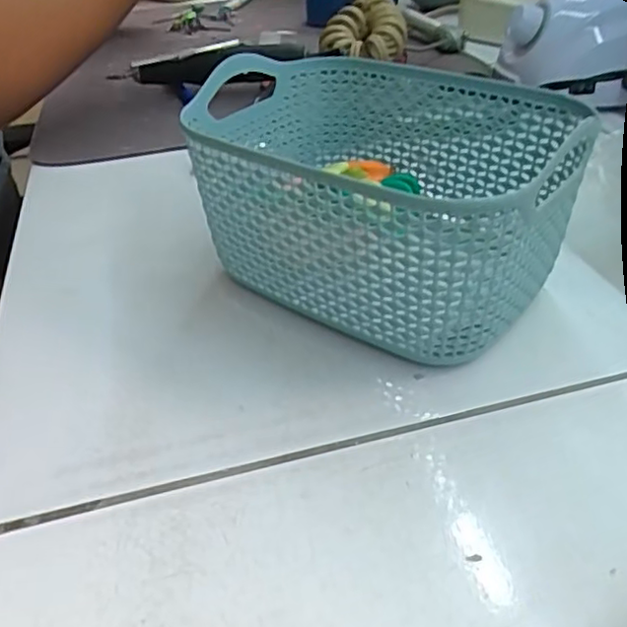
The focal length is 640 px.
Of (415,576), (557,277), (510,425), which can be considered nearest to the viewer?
(415,576)

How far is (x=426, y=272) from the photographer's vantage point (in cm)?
23.1

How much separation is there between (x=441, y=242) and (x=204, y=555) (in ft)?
0.424

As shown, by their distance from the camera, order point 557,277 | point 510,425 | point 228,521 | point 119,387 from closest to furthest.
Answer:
point 228,521 → point 510,425 → point 119,387 → point 557,277

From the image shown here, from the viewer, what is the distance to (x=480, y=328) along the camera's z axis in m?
0.250

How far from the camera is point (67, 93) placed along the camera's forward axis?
21.24 inches

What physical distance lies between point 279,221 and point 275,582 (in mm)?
136

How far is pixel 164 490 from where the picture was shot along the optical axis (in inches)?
9.00

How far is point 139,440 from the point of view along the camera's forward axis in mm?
247

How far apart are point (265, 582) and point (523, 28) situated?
0.429 metres

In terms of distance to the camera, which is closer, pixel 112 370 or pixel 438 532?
pixel 438 532

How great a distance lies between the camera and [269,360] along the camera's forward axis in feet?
0.914

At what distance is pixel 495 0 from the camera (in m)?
0.590

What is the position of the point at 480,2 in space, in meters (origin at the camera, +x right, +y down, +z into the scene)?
(0.160, -0.298, 0.618)

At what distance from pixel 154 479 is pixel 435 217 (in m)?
0.135

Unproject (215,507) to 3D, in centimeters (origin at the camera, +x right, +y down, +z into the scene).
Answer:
(-3.4, 6.7, 22.2)

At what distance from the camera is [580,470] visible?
0.223m

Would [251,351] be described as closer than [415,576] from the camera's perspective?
No

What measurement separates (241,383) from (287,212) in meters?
0.073

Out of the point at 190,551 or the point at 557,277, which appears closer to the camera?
the point at 190,551

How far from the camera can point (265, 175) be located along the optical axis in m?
0.250

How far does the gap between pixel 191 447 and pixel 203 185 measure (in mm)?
115

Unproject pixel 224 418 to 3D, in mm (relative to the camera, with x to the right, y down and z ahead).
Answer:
(-35, 41, 253)
